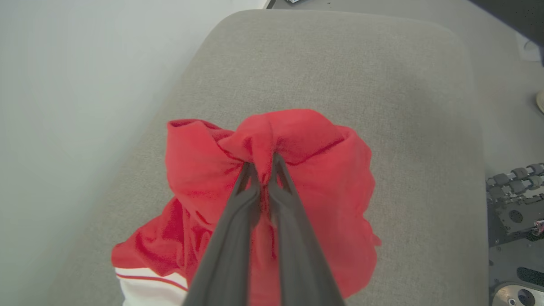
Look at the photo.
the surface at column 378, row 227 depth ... 251 mm
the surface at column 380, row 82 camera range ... 350 mm
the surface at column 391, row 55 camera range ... 377 mm
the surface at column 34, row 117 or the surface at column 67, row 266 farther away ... The surface at column 34, row 117
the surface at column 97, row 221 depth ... 303 mm
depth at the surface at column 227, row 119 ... 343 mm
